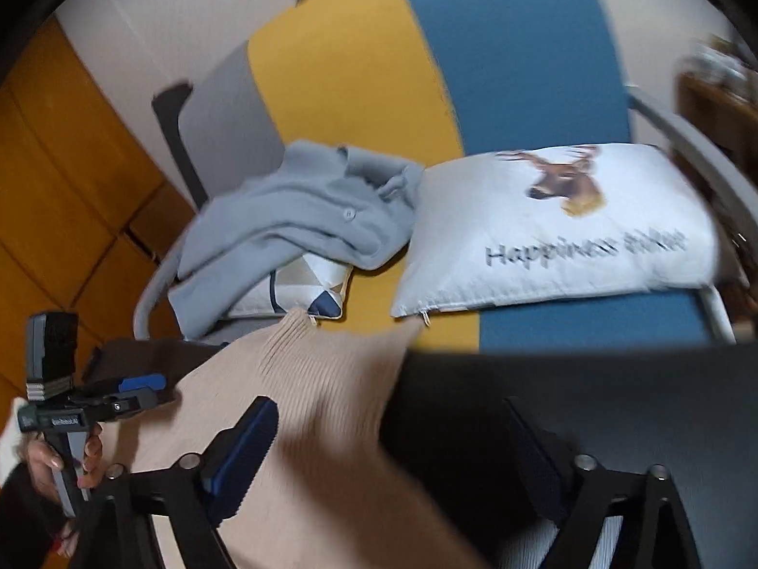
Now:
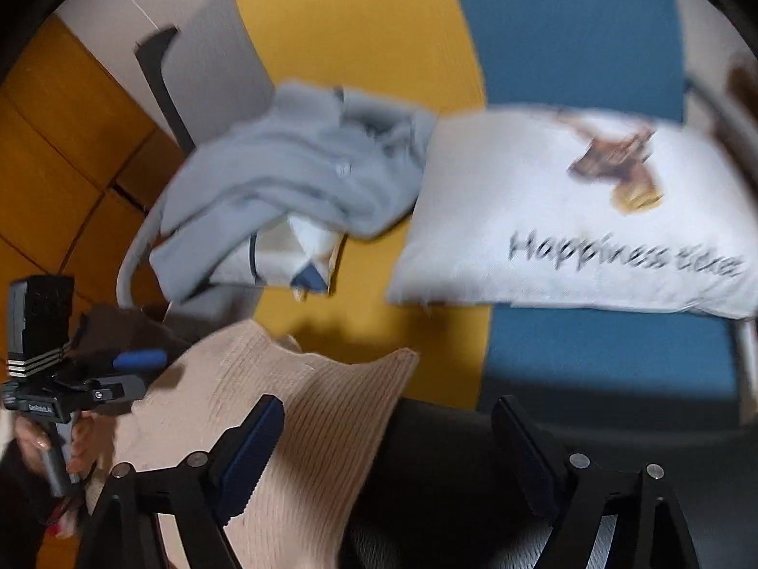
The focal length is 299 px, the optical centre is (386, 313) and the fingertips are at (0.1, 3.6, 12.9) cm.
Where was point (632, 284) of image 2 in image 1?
[591, 272]
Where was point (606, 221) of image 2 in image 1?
[563, 225]
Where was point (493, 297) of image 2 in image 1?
[479, 298]
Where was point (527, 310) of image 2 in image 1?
[509, 307]
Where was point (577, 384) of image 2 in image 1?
[559, 360]
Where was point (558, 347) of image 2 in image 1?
[538, 334]
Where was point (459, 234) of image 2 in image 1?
[447, 253]
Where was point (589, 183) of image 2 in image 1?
[546, 199]
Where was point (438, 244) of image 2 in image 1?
[431, 263]
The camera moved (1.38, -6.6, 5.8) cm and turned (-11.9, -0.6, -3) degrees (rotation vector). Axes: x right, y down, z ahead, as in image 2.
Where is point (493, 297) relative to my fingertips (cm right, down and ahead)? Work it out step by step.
Same point in image 1: (479, 298)
Lens distortion: small
Without the rotation = (479, 298) rotated by (11.9, 0.6, 3) degrees = (488, 239)
Parallax in y = 239 − 297 = -58 px
Pixels from centre = 239 − 313 = -74 px
Depth = (focal length × move down − pixels from centre × move ahead) ÷ parallax = (299 × (-6.6) − (-74) × 5.8) ÷ (-58) = (-1973.4 − (-429.2)) ÷ (-58) = -1544.2 ÷ (-58) = 26.6 cm
Right of the camera ≈ 10.0 cm
Down from the camera ≈ -1.5 cm
From the fingertips = (right, down, depth) − fingertips = (10.0, -1.5, 26.6) − (0.1, 3.6, 12.9) = (9.9, -5.1, 13.7) cm
Would the fingertips close on that exact spot? no
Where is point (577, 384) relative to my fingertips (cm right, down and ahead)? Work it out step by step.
Same point in image 1: (559, 360)
Lens distortion: significant, but it mostly cancels in the depth
Without the rotation = (559, 360) rotated by (11.9, 0.6, 3) degrees = (560, 307)
Parallax in y = 307 − 384 = -77 px
Pixels from centre = 307 − 313 = -6 px
Depth = (focal length × move down − pixels from centre × move ahead) ÷ parallax = (299 × (-6.6) − (-6) × 5.8) ÷ (-77) = (-1973.4 − (-34.8)) ÷ (-77) = -1938.6 ÷ (-77) = 25.2 cm
Right of the camera ≈ 19.4 cm
Down from the camera ≈ 7.2 cm
From the fingertips = (right, down, depth) − fingertips = (19.4, 7.2, 25.2) − (0.1, 3.6, 12.9) = (19.3, 3.6, 12.3) cm
Would the fingertips close on that exact spot? no
